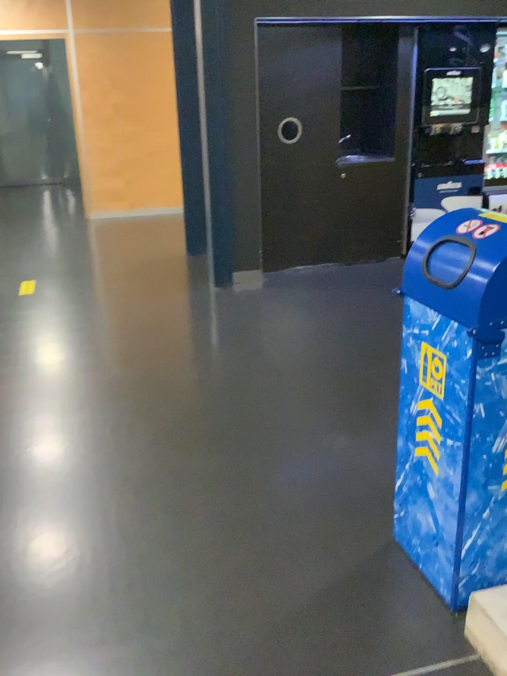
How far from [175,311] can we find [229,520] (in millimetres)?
2399

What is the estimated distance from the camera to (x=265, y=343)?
4012mm

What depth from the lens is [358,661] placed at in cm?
179

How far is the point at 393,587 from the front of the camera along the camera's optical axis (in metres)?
2.07

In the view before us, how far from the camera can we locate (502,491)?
1.87 metres

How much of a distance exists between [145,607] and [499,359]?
1.22 m

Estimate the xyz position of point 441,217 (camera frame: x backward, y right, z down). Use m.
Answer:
(-1.93, 0.53, -0.34)

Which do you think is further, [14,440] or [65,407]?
[65,407]

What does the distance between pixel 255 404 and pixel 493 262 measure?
1.80 metres

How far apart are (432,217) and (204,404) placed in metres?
1.68

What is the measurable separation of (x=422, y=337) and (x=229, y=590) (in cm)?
96

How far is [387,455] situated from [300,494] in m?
0.45

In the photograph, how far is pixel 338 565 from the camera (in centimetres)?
218

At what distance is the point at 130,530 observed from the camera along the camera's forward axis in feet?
7.78

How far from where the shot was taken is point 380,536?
233 centimetres

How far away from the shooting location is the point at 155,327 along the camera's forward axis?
432 centimetres

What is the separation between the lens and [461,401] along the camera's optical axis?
71.5 inches

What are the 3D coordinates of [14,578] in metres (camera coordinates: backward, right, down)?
(-2.15, -0.75, 0.75)

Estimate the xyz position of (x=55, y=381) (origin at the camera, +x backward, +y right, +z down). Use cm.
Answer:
(-357, -103, 23)
